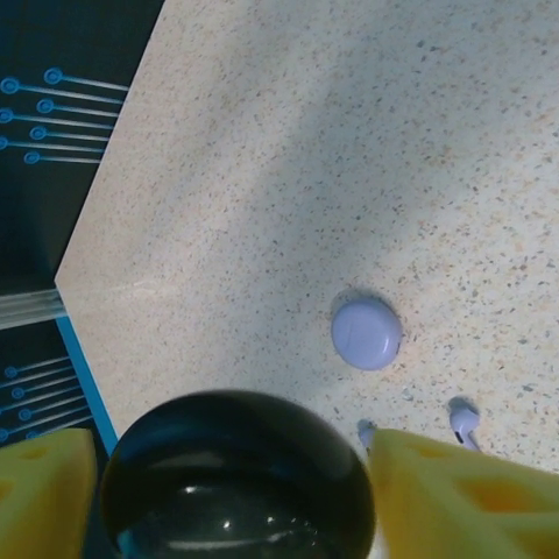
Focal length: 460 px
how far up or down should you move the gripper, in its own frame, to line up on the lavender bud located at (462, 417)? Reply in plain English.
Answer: The TCP, moving up or down in the gripper's own frame to center on the lavender bud located at (462, 417), needs to go 11.8 cm down.
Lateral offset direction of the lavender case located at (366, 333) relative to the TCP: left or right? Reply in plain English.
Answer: The lavender case located at (366, 333)? right.
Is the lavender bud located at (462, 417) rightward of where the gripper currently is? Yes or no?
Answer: yes
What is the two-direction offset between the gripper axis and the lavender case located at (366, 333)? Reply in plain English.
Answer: It's 9.2 cm to the right and 9.0 cm down.
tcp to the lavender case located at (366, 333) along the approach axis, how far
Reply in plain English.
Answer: 18.8 cm or so.
